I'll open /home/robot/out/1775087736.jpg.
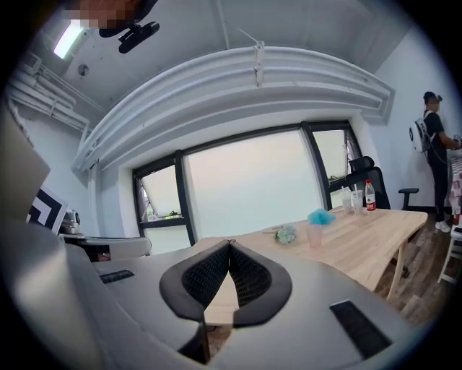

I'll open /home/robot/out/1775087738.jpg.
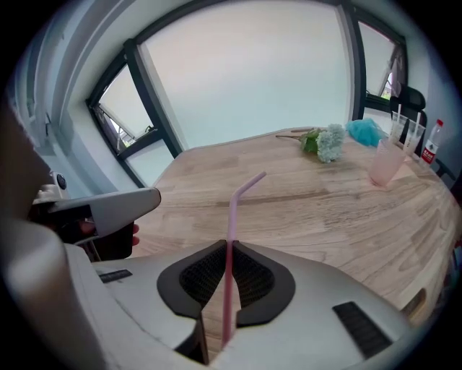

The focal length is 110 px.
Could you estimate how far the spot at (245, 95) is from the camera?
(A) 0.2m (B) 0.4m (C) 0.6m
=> (C)
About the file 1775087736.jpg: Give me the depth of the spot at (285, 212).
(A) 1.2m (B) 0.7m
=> (A)
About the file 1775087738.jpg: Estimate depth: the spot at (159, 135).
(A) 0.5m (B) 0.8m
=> (B)
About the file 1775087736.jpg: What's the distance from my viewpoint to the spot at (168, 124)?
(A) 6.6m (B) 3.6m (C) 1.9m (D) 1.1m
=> (D)
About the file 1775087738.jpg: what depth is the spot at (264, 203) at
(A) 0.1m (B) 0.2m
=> (B)
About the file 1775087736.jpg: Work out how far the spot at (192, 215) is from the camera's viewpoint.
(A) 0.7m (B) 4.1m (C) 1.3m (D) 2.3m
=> (C)
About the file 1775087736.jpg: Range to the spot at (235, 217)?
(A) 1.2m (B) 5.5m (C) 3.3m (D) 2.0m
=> (A)
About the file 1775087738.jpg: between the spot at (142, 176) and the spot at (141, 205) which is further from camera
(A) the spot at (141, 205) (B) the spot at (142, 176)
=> (B)
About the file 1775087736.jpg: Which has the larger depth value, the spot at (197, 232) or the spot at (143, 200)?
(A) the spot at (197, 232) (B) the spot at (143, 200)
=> (B)
